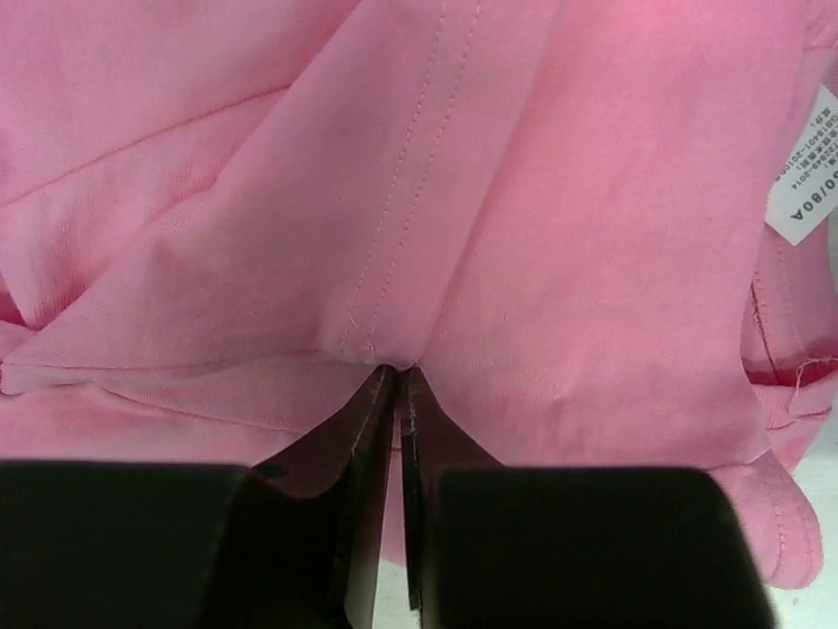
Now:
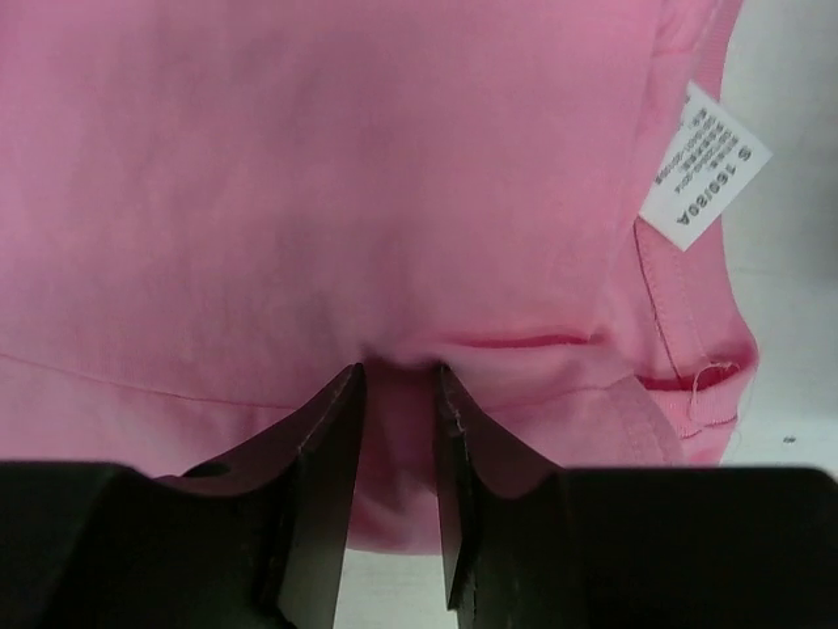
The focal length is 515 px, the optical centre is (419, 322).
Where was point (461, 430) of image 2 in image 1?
on the gripper
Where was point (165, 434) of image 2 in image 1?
hidden
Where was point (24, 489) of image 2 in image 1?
on the gripper
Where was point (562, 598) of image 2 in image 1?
on the gripper
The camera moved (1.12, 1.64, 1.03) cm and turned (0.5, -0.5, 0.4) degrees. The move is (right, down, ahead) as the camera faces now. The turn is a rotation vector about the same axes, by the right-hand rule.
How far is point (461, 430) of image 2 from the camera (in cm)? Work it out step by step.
Same point in image 1: it moves with the camera, so can't triangulate
Depth: about 9.7 cm
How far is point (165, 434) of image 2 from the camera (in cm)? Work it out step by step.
Same point in image 1: hidden, so can't triangulate
Depth: about 15.0 cm
